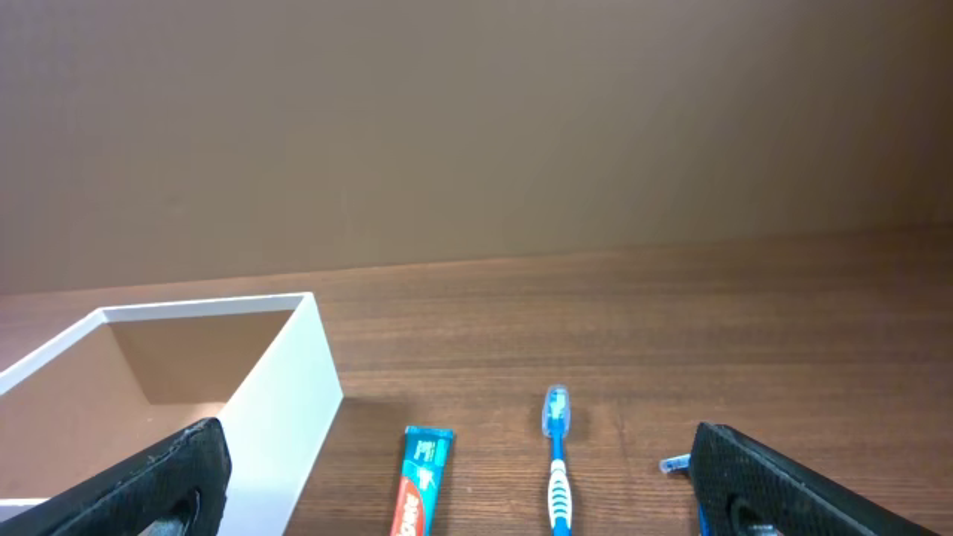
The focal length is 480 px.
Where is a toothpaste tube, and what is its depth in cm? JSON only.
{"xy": [428, 439], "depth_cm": 33.7}
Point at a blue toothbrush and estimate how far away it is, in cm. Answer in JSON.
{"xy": [557, 395], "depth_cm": 34.5}
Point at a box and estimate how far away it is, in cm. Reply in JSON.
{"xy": [157, 365], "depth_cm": 39.9}
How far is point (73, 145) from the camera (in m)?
0.60
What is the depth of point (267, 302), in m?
0.37
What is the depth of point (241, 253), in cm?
65.6
